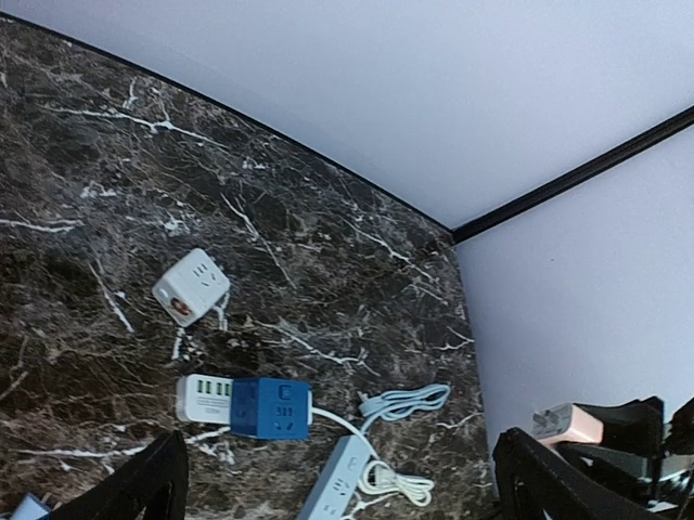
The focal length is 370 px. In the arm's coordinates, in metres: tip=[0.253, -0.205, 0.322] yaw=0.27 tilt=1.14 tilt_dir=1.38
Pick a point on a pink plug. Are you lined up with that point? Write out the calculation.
Pink plug: at (575, 423)
Spot straight below the gripper: (118, 439)
Gap right in the picture: about 0.223 m
Gap up in the picture: about 0.007 m
Picture right, in the arm's axes = (cos(yaw), sin(yaw)) = (cos(0.27), sin(0.27)) = (0.964, 0.267)
Picture up, in the arm's axes = (-sin(yaw), cos(yaw)) = (-0.267, 0.964)
Move = gap right * picture right + gap up * picture up = 0.223 * (0.964, 0.267) + 0.007 * (-0.267, 0.964) = (0.213, 0.066) m
Target = tip + move = (0.253, -0.205) + (0.213, 0.066) = (0.466, -0.139) m
Distance to move = sqrt(0.213^2 + 0.066^2) = 0.223 m
Lined up (within 0.02 m)? 0.223 >= 0.02, so no
